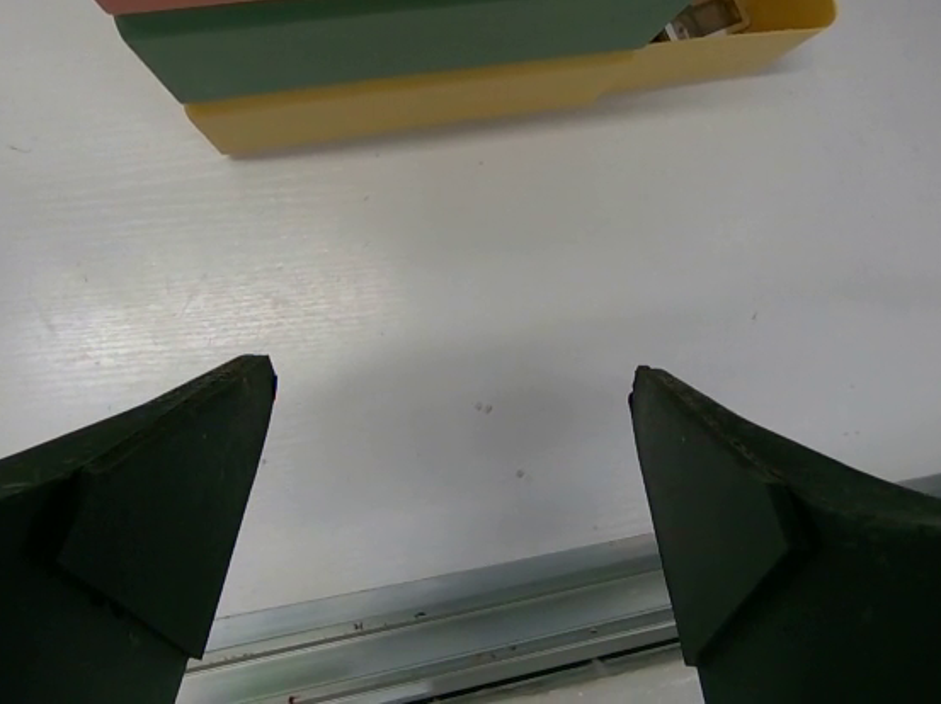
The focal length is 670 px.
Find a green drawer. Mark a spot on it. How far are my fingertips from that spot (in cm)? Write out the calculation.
Where the fingertips would meet: pixel (447, 377), depth ≈ 14.9 cm
Green drawer: pixel (230, 50), depth ≈ 21.5 cm
Forward = object depth - fingertip depth = 21.5 - 14.9 = 6.6 cm
Right of the fingertips ≈ -7.3 cm
Down from the fingertips ≈ -9.8 cm
Total distance = √(forward² + right² + down²) = √(6.6² + (-7.3)² + (-9.8)²) = 13.9 cm
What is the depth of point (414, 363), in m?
0.350
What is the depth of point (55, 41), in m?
0.331
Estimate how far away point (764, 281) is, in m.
0.383
